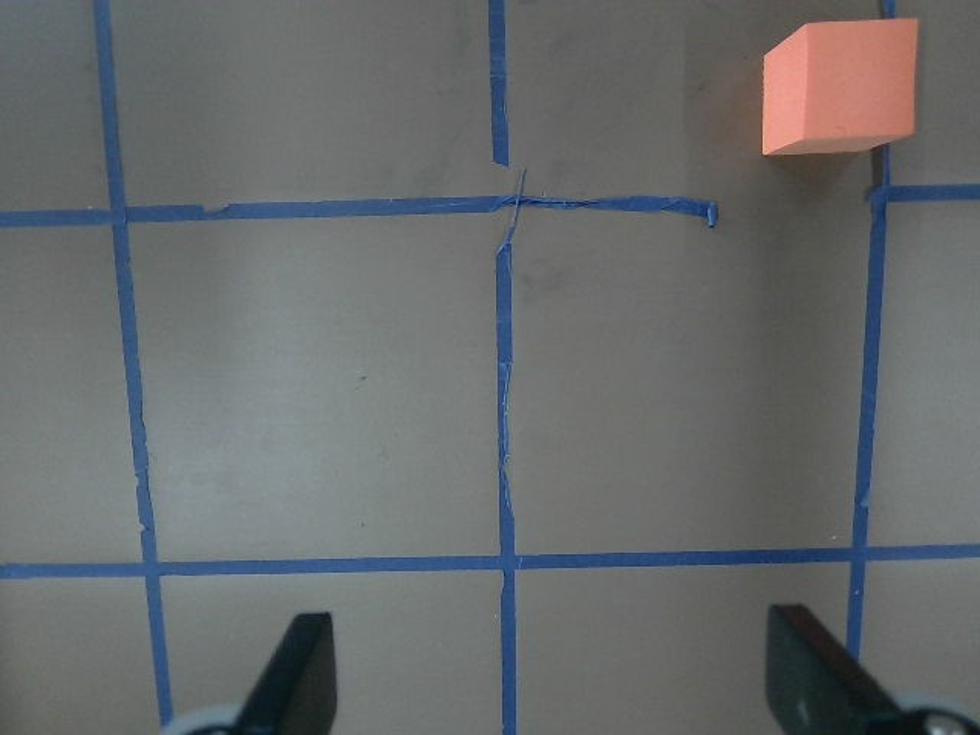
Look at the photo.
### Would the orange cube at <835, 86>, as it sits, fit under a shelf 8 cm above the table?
yes

